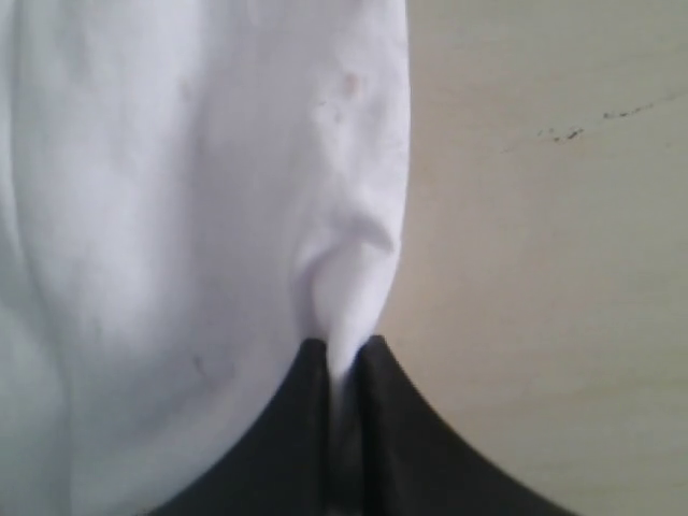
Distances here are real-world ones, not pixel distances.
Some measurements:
The distance of the point at <665, 96> from the point at <647, 255> is about 4.5 centimetres.
From the lens, the point at <546, 85> is about 15.3 centimetres away.
The distance between the lens and the point at <665, 96> is 14.7 centimetres.
The point at <28, 272> has a depth from the camera of 14.6 centimetres.
